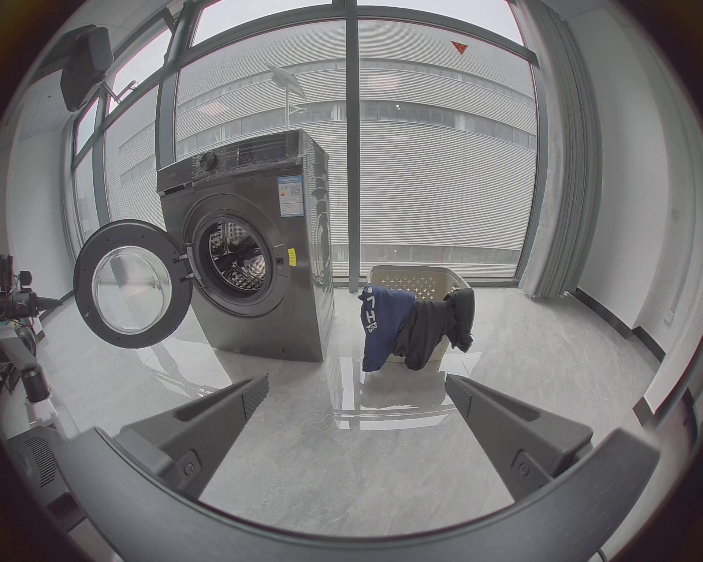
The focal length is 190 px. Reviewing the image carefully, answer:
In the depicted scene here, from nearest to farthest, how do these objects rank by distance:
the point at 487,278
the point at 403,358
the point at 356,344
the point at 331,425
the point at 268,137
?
the point at 268,137, the point at 331,425, the point at 403,358, the point at 356,344, the point at 487,278

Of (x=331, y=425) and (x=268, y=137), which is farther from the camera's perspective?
(x=331, y=425)

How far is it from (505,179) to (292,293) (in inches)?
64.48

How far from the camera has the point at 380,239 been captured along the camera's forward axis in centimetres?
132.7

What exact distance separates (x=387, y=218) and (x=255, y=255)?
87.5 cm

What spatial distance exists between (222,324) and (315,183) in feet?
2.234

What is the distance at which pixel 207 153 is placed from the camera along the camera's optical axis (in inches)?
16.07

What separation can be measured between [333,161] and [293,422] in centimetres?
133.5

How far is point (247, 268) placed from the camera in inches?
35.41

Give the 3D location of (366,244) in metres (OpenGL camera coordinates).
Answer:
(0.100, 0.256, -1.346)

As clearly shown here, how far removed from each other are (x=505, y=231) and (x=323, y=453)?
1.811 metres

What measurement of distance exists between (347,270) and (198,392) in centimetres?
116.4

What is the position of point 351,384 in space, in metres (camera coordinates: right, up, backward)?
(-0.004, -0.404, -0.681)

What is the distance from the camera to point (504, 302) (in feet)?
3.806

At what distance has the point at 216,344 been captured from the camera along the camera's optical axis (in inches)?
30.43

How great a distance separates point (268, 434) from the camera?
0.485 metres

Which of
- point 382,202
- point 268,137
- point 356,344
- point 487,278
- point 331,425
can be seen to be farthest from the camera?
point 487,278

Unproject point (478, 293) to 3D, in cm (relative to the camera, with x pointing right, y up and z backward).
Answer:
(95.9, -10.2, -128.8)

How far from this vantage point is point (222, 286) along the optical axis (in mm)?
665

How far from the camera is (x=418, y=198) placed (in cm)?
119.3

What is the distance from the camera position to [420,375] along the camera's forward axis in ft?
2.301

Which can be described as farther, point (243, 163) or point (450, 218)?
point (450, 218)

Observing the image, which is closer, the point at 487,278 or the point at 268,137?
the point at 268,137
